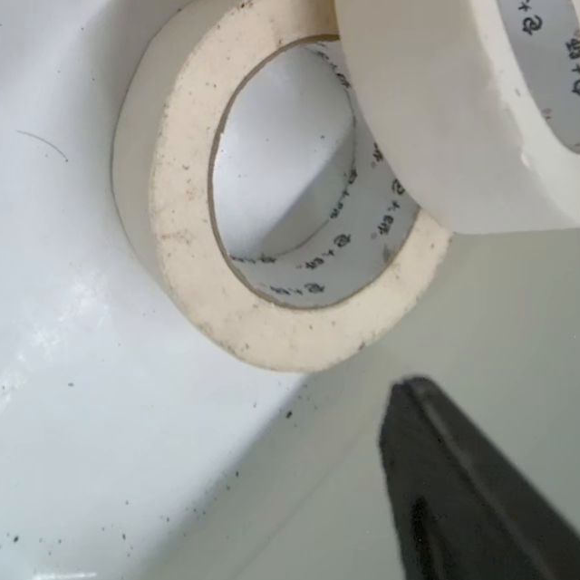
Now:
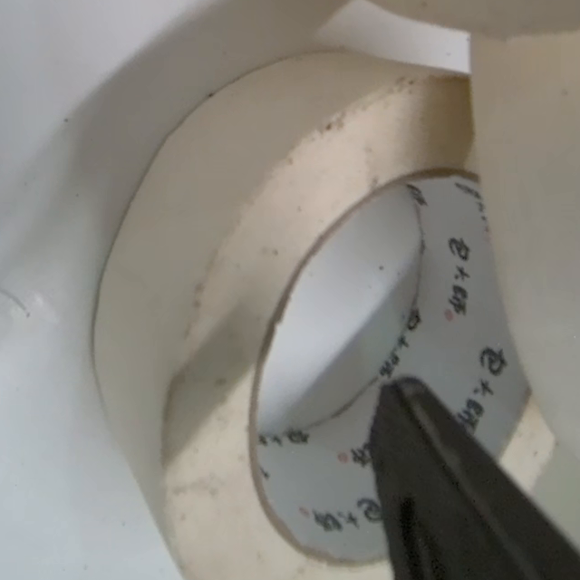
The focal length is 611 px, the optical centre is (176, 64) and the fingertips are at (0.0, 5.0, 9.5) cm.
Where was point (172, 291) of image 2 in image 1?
[152, 116]
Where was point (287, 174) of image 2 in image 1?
[217, 35]
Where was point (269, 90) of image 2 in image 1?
out of view
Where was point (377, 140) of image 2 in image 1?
[278, 14]
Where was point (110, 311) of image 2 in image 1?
[119, 155]
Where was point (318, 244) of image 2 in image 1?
[244, 82]
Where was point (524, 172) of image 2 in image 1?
[357, 16]
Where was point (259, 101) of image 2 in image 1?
[207, 4]
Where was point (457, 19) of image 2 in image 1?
out of view
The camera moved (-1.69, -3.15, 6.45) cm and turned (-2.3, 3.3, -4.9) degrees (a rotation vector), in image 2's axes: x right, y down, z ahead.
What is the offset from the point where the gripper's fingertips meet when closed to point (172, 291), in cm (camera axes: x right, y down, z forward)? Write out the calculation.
In image 1: (152, 116)
Lens distortion: small
Corrected for the turn = (152, 116) rotated by (2.3, -3.3, 4.9) degrees = (113, 88)
Disparity in y = 88 - 291 = -203 px
Pixels from centre = 88 - 64 = 24 px
Depth = (focal length × move down - pixels from centre × move ahead) / disparity = (611 × (-3.15) - 24 × 6.45) / (-203) = (-1924.65 - 154.8) / (-203) = -2079.45 / (-203) = 10.2 cm
Right of the camera ≈ -0.1 cm
Down from the camera ≈ 3.5 cm
From the fingertips = (right, down, depth) - fingertips = (-0.1, 3.5, 10.2) - (0.0, 5.0, 9.5) = (-0.1, -1.5, 0.7) cm
Would closing now pinch that exact spot? maybe
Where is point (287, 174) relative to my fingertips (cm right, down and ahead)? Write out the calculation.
In image 1: (217, 35)
Lens distortion: small
Corrected for the turn = (217, 35) rotated by (2.3, -3.3, 4.9) degrees = (185, 13)
Disparity in y = 13 - 174 = -161 px
Pixels from centre = 13 - 64 = -51 px
Depth = (focal length × move down - pixels from centre × move ahead) / disparity = (611 × (-3.15) - (-51) × 6.45) / (-161) = (-1924.65 - (-328.95)) / (-161) = -1595.7 / (-161) = 9.9 cm
Right of the camera = (x - centre x) × depth / focal length = (287 - 176) × 9.9 / 611 = 1.8 cm
Down from the camera = (y - centre y) × depth / focal length = (174 - 64) × 9.9 / 611 = 1.8 cm
From the fingertips = (right, down, depth) - fingertips = (1.8, 1.8, 9.9) - (0.0, 5.0, 9.5) = (1.8, -3.2, 0.4) cm
Would closing now pinch that exact spot? no
